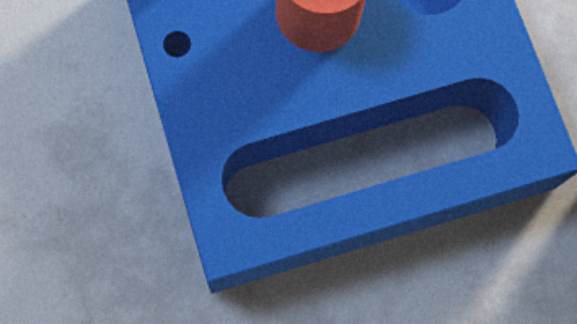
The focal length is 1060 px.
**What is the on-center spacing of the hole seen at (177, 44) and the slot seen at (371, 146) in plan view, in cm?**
6.1

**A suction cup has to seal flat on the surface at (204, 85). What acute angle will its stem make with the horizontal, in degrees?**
90

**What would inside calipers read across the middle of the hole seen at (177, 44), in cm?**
0.8

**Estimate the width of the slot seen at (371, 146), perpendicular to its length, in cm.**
2.1

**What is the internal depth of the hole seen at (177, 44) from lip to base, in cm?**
1.0

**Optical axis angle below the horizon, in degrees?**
77

